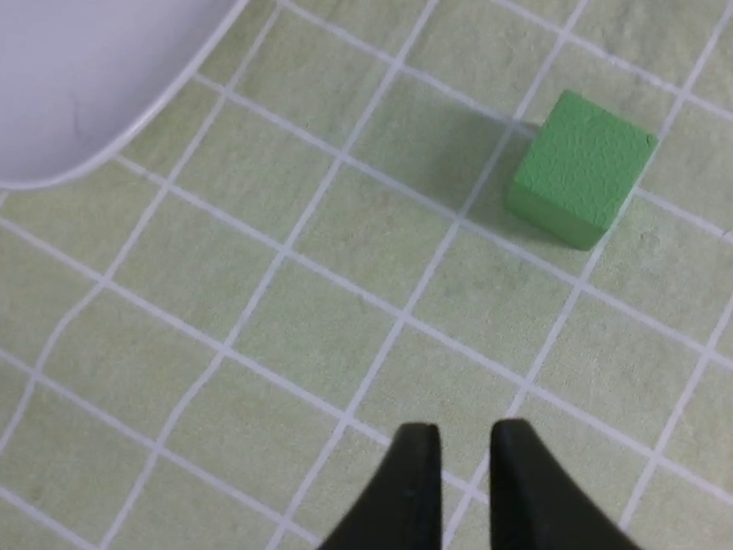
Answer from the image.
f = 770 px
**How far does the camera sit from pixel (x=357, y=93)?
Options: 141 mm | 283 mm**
283 mm

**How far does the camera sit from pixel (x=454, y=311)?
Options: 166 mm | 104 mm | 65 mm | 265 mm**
265 mm

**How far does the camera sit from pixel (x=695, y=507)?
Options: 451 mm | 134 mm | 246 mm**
246 mm

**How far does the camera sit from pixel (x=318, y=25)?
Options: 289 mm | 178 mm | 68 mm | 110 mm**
289 mm

